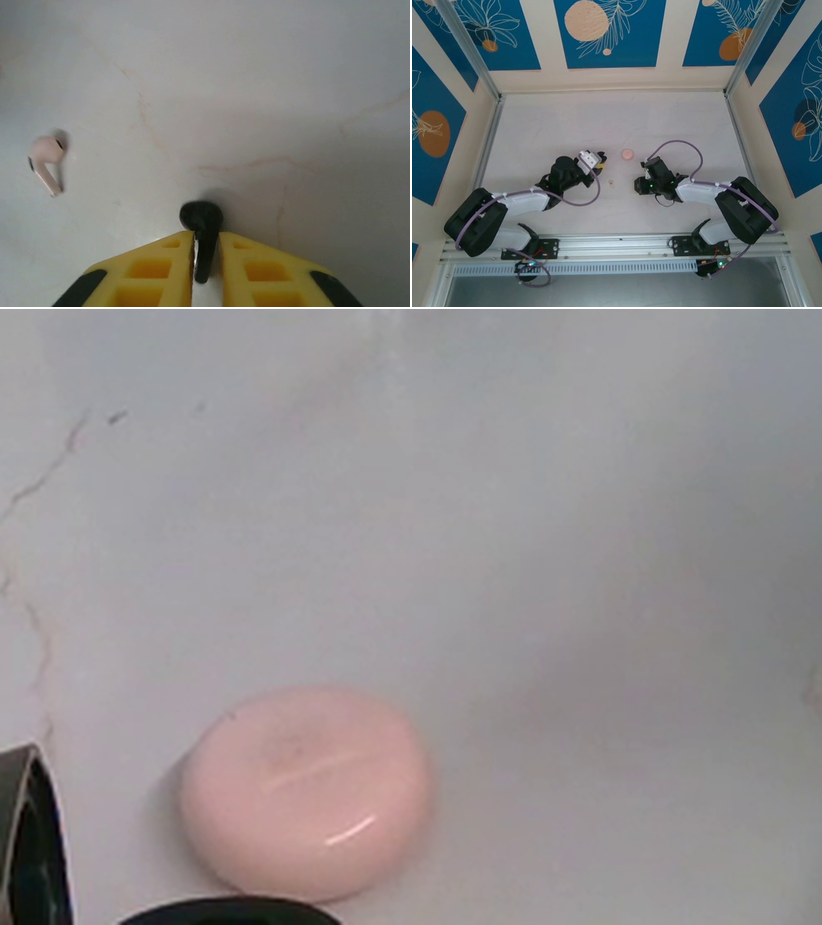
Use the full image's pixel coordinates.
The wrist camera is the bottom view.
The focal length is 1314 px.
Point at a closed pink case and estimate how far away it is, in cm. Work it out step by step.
Position in the image: (310, 793)
Edges: (178, 797), (433, 797)
Size in the image = 433 − 178 = 255 px
Physical size ≈ 5.0 cm
Distance from the camera = focal length × physical size / size in the image = 1314 × 5.0 / 255 = 25.8 cm
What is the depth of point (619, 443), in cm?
34.6
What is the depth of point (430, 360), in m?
0.386
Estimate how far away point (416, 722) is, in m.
0.285
